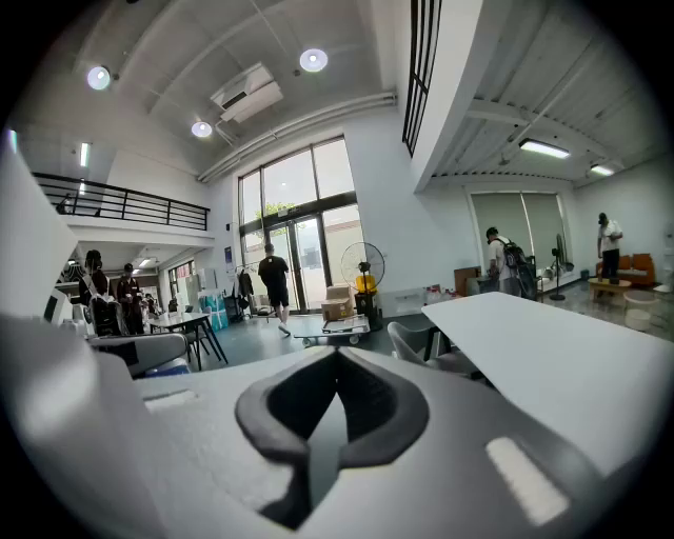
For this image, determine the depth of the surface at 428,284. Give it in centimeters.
300.2 cm
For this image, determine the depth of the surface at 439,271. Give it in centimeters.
294.5 cm
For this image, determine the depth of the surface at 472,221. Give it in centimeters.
274.4 cm
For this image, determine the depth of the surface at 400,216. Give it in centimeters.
310.8 cm
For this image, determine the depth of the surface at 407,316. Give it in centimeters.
288.9 cm
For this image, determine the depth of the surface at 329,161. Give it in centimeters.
374.5 cm
